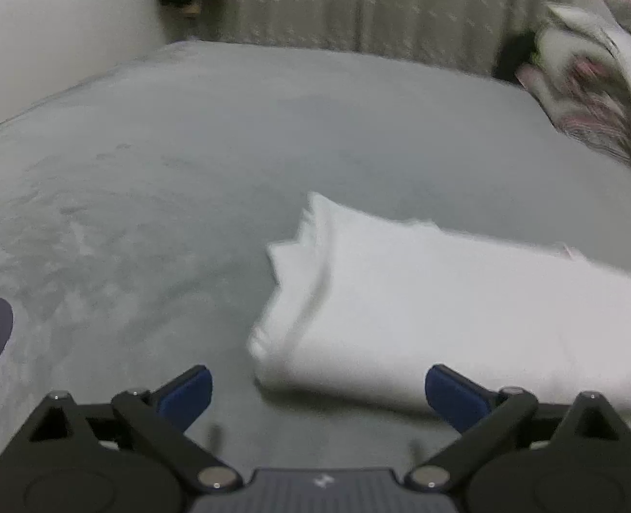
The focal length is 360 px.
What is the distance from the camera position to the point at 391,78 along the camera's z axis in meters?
0.89

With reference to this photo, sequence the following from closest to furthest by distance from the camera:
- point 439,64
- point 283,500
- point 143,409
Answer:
point 283,500 < point 143,409 < point 439,64

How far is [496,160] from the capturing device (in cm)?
49.4

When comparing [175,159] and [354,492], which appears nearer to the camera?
[354,492]

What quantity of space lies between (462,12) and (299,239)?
7.618 ft

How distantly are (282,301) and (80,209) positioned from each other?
29.2cm

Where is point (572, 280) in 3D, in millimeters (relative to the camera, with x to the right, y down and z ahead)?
(229, 16, 261)

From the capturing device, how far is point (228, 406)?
187mm

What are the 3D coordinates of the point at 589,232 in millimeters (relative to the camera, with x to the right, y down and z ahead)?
(352, -40, 365)

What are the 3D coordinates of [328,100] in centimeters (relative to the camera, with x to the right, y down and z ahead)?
(2.3, -30.6, 65.5)

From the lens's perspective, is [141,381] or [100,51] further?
[100,51]

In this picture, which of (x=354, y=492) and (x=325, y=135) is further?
(x=325, y=135)

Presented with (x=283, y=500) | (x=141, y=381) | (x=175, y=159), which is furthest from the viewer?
(x=175, y=159)

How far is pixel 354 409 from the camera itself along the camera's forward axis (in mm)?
190

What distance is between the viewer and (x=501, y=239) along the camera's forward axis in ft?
1.07

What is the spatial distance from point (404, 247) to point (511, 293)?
0.09 meters

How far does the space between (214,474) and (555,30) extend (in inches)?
57.19

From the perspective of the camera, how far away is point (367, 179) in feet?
1.31

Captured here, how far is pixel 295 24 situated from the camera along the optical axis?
2050 millimetres

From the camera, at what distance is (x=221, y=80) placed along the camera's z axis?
0.79 metres

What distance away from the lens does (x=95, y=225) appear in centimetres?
31.7

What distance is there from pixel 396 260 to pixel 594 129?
853 millimetres

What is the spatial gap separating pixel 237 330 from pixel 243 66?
95.5cm
